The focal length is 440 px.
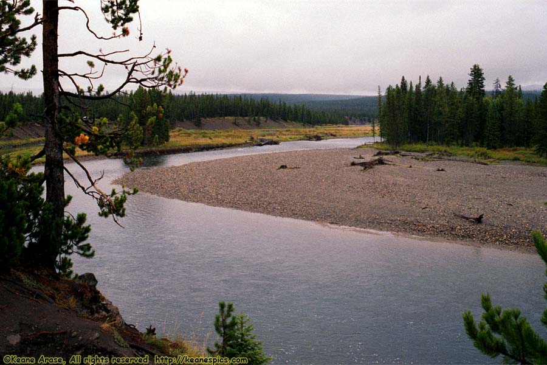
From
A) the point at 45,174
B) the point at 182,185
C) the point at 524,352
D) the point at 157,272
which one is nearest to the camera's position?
the point at 524,352

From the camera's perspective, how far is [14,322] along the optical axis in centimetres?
695

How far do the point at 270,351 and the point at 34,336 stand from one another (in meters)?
6.06

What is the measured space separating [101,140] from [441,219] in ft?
66.8

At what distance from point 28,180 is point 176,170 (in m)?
37.7

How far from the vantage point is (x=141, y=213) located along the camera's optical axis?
90.2ft

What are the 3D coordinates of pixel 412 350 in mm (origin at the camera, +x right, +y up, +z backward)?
(3666, -4401, -11484)

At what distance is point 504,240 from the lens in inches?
826

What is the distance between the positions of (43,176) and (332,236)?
15.2m

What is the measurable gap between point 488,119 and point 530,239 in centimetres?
6068

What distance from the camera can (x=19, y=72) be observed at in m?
11.1

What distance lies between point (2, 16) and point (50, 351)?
737 cm

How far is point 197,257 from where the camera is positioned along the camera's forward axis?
61.1ft

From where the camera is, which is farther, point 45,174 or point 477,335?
point 45,174

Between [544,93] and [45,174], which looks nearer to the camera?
[45,174]

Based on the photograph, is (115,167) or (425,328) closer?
(425,328)

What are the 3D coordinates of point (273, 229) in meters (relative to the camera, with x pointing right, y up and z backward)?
(0.02, -2.53, -23.75)

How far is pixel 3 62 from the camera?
10719 mm

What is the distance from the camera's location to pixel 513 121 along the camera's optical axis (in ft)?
244

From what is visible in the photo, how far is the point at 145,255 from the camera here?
18.8 meters

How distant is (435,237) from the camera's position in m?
21.8

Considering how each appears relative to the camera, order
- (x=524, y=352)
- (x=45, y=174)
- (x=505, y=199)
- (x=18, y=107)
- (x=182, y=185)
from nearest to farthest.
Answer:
(x=524, y=352)
(x=18, y=107)
(x=45, y=174)
(x=505, y=199)
(x=182, y=185)

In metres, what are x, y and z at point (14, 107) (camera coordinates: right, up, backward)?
(-4.49, 1.30, -7.59)
